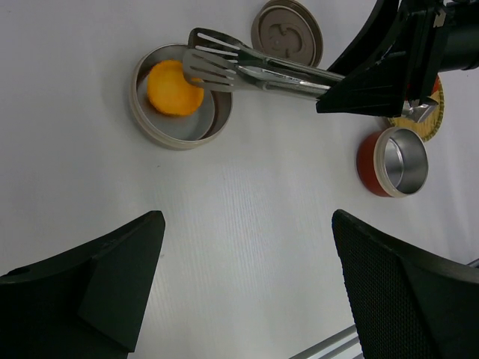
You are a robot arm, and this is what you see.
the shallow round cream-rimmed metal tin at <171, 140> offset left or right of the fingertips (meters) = left by 0.08
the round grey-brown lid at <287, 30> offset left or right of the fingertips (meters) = right by 0.06
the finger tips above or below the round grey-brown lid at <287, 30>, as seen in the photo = below
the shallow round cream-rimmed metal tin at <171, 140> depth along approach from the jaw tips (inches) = 6
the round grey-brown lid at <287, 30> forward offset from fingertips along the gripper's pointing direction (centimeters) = 38
